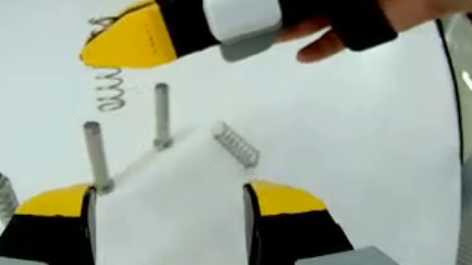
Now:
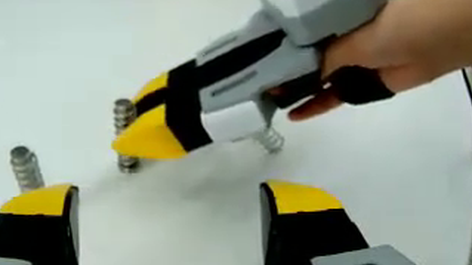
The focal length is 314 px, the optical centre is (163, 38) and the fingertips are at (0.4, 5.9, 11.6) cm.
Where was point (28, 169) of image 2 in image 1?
[3, 193]
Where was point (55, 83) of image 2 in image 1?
[30, 106]
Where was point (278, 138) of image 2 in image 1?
[254, 152]
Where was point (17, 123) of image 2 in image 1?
out of view
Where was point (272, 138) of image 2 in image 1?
[247, 153]
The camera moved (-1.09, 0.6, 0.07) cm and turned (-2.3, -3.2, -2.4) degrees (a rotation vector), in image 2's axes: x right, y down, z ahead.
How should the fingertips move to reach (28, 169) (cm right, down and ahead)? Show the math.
Match in image 1: (3, 193)
Lens distortion: too large to triangulate
Depth by eye ≈ 14.8 cm
Right of the camera ≈ -7.2 cm
Down from the camera ≈ 7.1 cm
Offset = (right, down, depth) - fingertips = (-7.2, 7.1, 14.8) - (0.4, 5.9, 11.6) = (-7.6, 1.2, 3.2) cm
Between the fingers? no
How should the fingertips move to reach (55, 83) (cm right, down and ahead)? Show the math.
Match in image 1: (30, 106)
Lens distortion: too large to triangulate
Depth by eye ≈ 33.2 cm
Right of the camera ≈ -12.0 cm
Down from the camera ≈ 5.0 cm
Offset = (right, down, depth) - fingertips = (-12.0, 5.0, 33.2) - (0.4, 5.9, 11.6) = (-12.4, -0.9, 21.6) cm
Between the fingers? no
